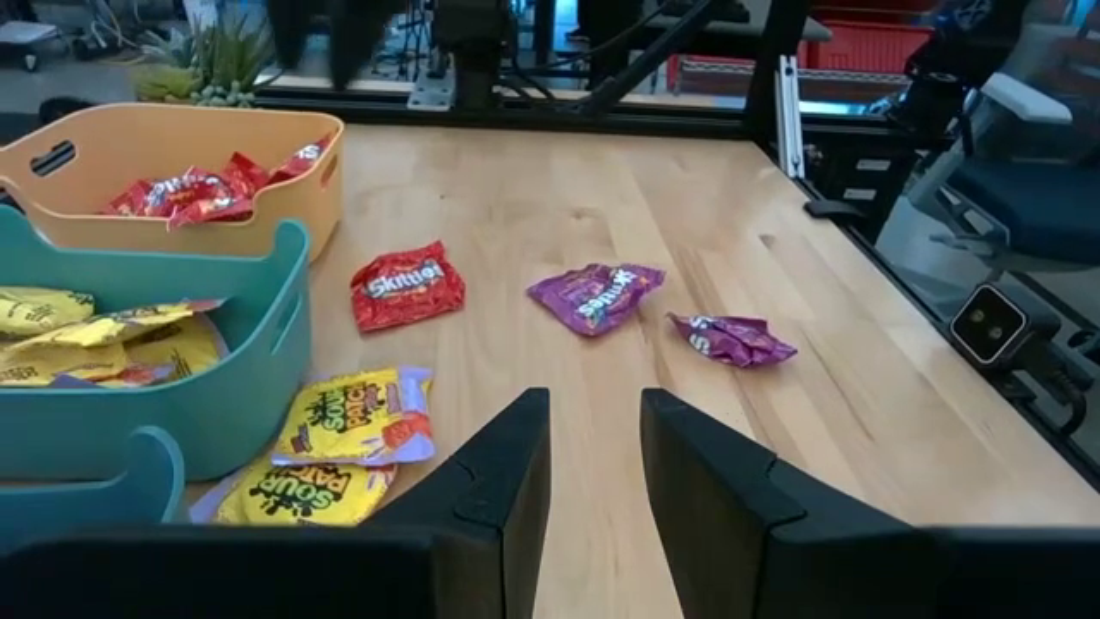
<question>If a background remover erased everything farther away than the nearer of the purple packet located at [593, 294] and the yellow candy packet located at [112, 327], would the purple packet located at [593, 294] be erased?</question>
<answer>yes</answer>
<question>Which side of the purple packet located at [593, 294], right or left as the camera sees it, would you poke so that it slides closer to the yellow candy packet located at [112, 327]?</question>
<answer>right</answer>
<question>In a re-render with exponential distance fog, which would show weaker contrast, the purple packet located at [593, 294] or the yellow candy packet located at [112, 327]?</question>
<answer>the purple packet</answer>
